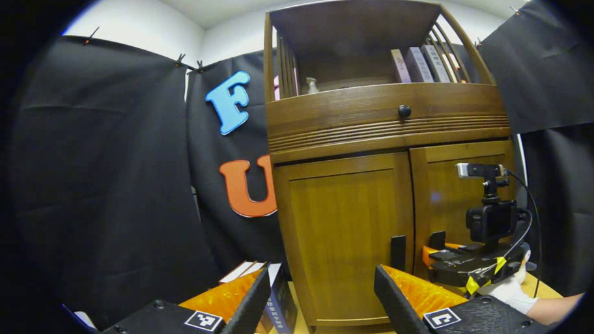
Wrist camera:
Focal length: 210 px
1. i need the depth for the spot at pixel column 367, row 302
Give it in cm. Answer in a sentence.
The z-distance from the camera to the spot at pixel column 367, row 302 is 36.3 centimeters.
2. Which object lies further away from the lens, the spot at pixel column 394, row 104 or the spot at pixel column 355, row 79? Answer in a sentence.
Of the two, the spot at pixel column 394, row 104 and the spot at pixel column 355, row 79, the farther is the spot at pixel column 355, row 79.
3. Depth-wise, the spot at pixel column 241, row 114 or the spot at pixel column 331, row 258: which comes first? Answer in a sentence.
Comparing how far the spot at pixel column 241, row 114 and the spot at pixel column 331, row 258 are from the camera, the nearer is the spot at pixel column 331, row 258.
